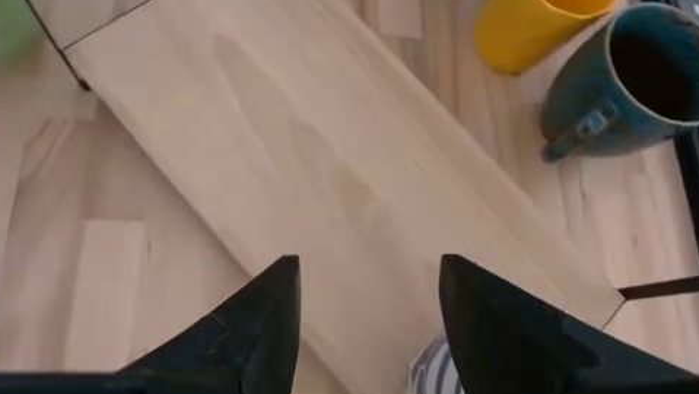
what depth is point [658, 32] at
37.5 cm
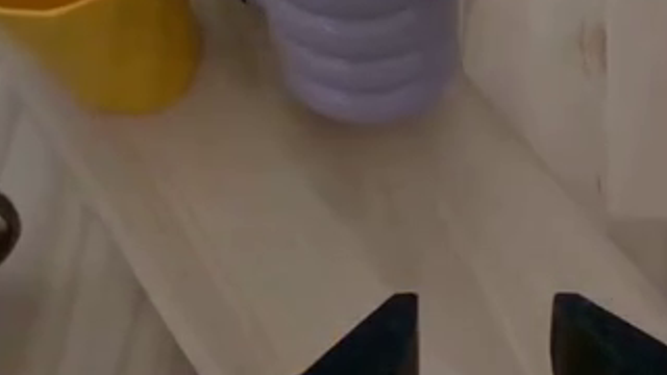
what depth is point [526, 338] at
30.1 cm
